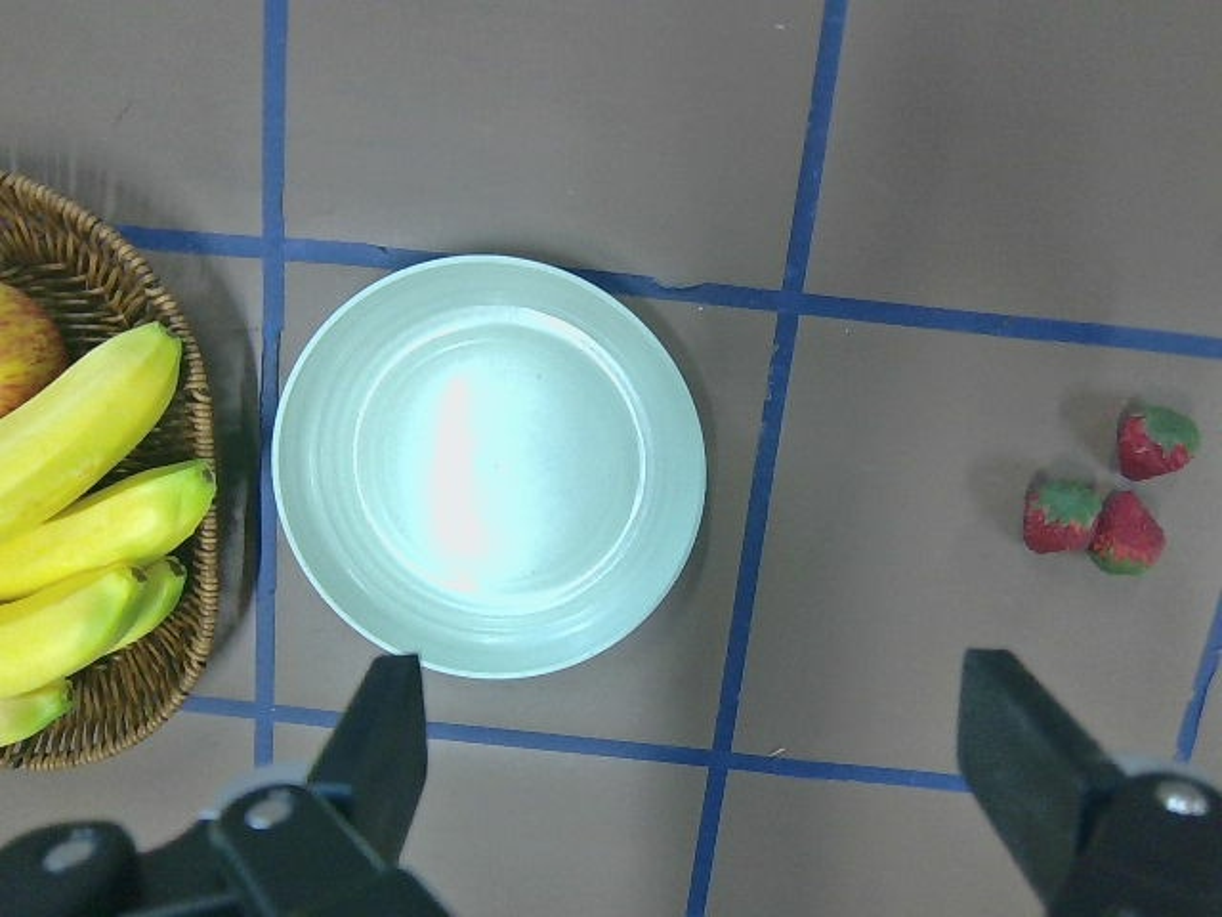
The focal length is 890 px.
(1) What is the distance between the strawberry at <1156, 438> and the plate at <489, 444>, measured point to point?
A. 303 mm
B. 145 mm
Solution: A. 303 mm
(2) Looking at the picture, what's the actual width of the plate at <489, 444>?
A. 196 mm
B. 91 mm
C. 133 mm
Solution: A. 196 mm
